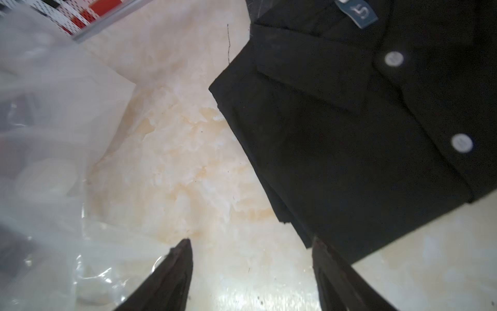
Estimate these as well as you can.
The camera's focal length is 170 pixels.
Fingers up or down in cam image for the black shirt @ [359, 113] = up
sideways move to the black shirt (inches; count right as positive) = 3.7
fingertips to the black shirt along approach axis (inches) = 3.4
